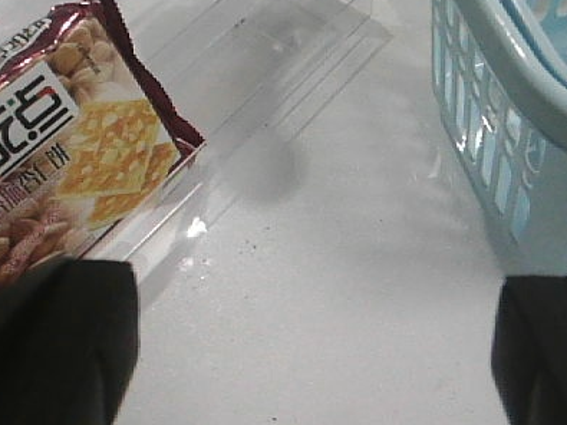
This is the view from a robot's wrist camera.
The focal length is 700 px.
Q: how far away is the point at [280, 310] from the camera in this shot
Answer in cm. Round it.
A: I'd estimate 40 centimetres.
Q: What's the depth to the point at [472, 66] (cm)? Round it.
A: It's roughly 34 centimetres from the lens.
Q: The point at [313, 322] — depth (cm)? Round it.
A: Roughly 39 centimetres.
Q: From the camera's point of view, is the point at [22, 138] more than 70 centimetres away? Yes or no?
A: No.
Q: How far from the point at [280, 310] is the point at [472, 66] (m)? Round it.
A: About 0.17 metres.
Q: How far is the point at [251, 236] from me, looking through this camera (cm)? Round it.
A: Approximately 42 centimetres.
